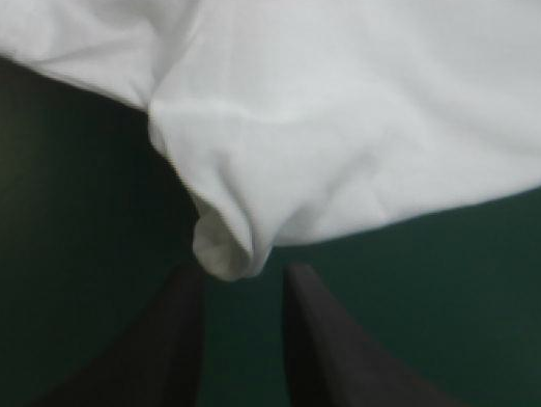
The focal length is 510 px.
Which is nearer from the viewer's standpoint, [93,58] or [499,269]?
[93,58]

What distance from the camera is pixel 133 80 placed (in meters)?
0.16

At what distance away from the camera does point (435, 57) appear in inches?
6.85

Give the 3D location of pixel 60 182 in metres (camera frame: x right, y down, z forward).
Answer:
(-0.069, -0.007, 0.167)

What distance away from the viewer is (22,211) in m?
0.17

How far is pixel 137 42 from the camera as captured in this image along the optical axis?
15.0 centimetres

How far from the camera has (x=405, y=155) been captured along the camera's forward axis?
17.8cm

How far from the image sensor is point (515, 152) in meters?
0.19

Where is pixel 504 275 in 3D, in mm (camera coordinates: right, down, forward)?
(91, 28, 209)

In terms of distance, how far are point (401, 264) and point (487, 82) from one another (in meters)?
0.07

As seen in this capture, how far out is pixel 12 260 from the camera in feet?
0.57

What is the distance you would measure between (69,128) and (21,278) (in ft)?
0.18

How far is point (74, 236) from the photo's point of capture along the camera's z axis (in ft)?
0.57

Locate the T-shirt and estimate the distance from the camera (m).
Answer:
[225, 245], 0.172 m

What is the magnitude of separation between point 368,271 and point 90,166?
0.11m

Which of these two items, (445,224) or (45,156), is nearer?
(45,156)

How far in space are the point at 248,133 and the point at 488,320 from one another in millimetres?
128
